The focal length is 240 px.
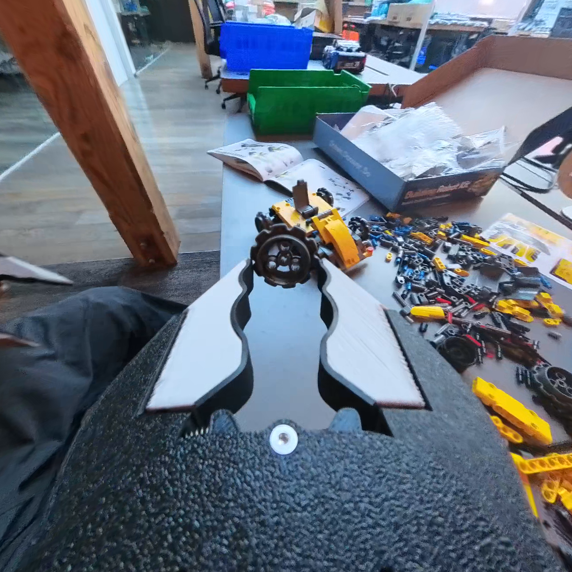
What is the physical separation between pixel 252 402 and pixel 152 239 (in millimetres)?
1130

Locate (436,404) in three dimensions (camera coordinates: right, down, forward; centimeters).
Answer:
(3.9, 3.1, 6.3)

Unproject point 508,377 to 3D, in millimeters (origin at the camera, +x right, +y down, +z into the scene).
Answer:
(220, 91, 237)

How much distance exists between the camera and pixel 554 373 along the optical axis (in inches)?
9.04

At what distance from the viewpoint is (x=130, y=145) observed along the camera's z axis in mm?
872

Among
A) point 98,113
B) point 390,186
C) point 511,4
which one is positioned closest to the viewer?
point 390,186

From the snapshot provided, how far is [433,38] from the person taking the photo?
2476 millimetres

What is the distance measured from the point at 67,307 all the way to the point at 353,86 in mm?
753

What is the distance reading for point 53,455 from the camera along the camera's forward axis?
1.063 feet

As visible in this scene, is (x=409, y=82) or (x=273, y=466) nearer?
(x=273, y=466)

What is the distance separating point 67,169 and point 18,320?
2.174 meters

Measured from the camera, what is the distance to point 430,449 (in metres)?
0.054

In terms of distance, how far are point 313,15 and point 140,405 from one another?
1.860m

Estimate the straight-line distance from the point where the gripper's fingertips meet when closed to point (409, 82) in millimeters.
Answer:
1039

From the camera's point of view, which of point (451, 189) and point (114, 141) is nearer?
point (451, 189)

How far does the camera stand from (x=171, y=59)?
469.9 centimetres

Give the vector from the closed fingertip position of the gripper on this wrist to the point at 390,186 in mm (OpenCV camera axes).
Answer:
(172, -149, 241)

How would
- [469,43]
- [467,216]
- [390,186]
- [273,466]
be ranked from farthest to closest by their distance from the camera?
[469,43] > [467,216] > [390,186] > [273,466]

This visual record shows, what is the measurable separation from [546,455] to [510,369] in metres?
0.074

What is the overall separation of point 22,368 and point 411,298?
19.56 inches

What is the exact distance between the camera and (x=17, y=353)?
11.89 inches

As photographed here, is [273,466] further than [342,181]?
No

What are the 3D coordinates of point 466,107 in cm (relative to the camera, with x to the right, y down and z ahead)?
(40.7, -40.2, 54.0)

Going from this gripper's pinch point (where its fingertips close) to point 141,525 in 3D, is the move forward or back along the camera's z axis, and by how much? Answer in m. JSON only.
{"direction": "back", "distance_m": 0.113}

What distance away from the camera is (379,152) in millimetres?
516

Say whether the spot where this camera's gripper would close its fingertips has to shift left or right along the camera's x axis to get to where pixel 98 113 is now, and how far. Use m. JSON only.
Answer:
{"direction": "left", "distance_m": 0.594}

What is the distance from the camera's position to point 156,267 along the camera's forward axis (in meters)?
1.234
